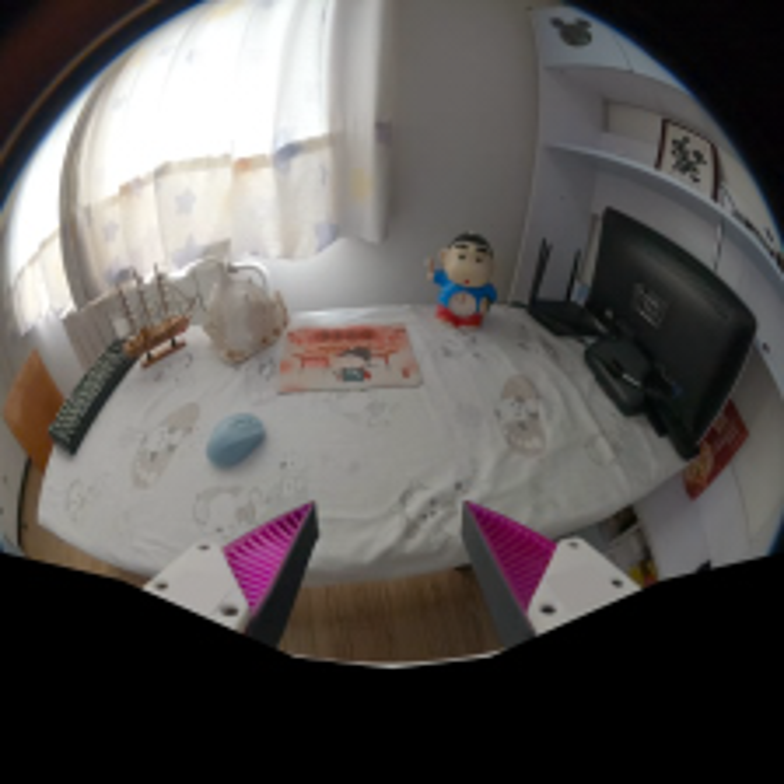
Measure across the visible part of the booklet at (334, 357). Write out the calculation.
Actual span ≈ 27.1 cm
Edges: (280, 361), (416, 353)
Apparent span = √((416 - 280)² + (361 - 353)²) = 136 px
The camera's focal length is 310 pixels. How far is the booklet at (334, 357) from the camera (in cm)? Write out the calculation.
Distance from the camera = focal length × actual span / apparent span = 310 × 27.1 / 136 = 61.8 cm
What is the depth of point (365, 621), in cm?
85.1
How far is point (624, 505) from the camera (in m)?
0.393
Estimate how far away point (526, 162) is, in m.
0.665
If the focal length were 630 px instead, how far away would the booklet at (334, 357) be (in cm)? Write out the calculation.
Distance from the camera = focal length × actual span / apparent span = 630 × 27.1 / 136 = 125.5 cm
